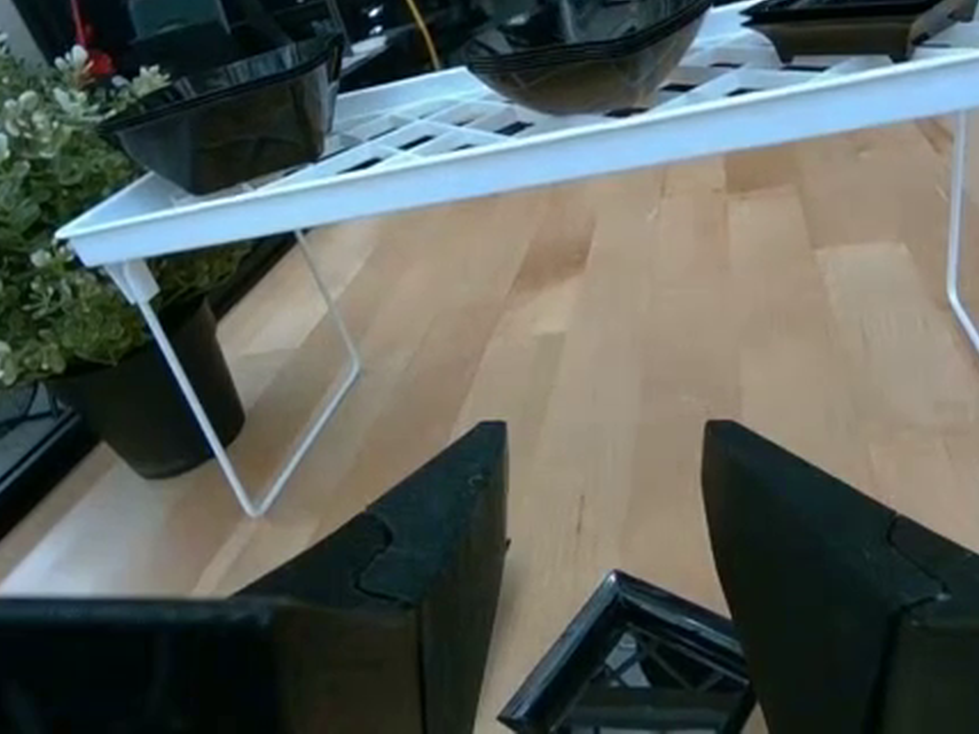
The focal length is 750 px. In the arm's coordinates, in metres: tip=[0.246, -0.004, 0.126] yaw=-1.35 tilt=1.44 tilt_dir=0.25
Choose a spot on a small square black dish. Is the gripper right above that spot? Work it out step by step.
Small square black dish: at (232, 125)
Where the gripper would land: below the image
Error right in the image ≈ -0.118 m
Error up in the image ≈ 0.188 m
Image right, in the arm's axes = (cos(yaw), sin(yaw)) = (cos(-1.35), sin(-1.35)) = (0.219, -0.976)
Image up, in the arm's axes = (-sin(yaw), cos(yaw)) = (0.976, 0.219)
Move = error right · image right + error up · image up = -0.118 · (0.219, -0.976) + 0.188 · (0.976, 0.219) = (0.158, 0.156) m
Target = tip + move = (0.246, -0.004) + (0.158, 0.156) = (0.404, 0.152) m
Length of the move = √(0.158² + 0.156²) = 0.222 m
Lined up (within 0.02 m)? 0.222 ≥ 0.02, so no
